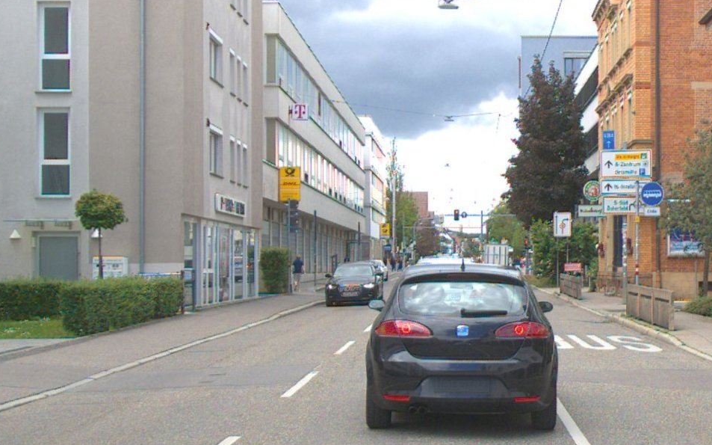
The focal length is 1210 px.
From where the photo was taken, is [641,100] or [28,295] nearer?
[28,295]

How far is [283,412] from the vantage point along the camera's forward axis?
484 inches

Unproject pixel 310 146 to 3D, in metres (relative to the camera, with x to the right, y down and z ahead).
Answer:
(-2.71, -4.33, 73.76)

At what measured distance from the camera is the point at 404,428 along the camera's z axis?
35.2ft

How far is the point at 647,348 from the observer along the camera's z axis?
68.9ft

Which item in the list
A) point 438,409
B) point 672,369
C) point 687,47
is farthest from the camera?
point 687,47

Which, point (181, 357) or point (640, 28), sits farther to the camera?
point (640, 28)

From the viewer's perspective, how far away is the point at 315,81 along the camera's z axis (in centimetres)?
7635

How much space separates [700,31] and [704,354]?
23490 mm

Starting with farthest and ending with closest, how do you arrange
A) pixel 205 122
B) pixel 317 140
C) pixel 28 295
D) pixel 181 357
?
pixel 317 140 → pixel 205 122 → pixel 28 295 → pixel 181 357

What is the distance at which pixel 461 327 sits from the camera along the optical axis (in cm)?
1004

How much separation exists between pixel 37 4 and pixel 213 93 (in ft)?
18.8

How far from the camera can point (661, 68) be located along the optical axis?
40.9 meters

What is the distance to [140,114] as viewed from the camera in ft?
111

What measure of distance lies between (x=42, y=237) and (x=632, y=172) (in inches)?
745

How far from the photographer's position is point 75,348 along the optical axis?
2098cm

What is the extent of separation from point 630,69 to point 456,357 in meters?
34.3

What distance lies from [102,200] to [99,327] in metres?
6.77

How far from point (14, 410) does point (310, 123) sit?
59.9 meters

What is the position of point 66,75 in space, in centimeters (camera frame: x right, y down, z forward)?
(-896, -436, 3901)

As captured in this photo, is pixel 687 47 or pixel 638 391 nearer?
pixel 638 391

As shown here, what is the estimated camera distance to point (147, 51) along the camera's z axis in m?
34.0

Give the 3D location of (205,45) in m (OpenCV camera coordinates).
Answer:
(-4.42, -5.01, 36.70)
